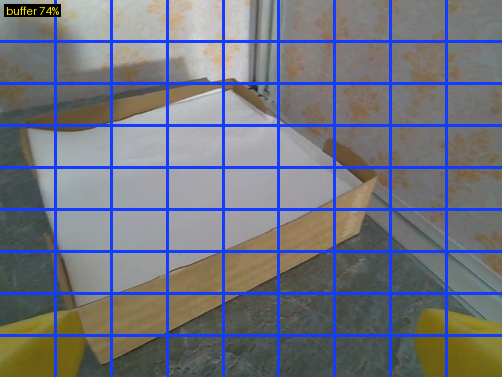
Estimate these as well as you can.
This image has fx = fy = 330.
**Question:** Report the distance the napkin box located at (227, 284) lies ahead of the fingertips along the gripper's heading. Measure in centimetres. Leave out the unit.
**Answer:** 9.3

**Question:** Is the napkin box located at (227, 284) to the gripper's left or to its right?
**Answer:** left

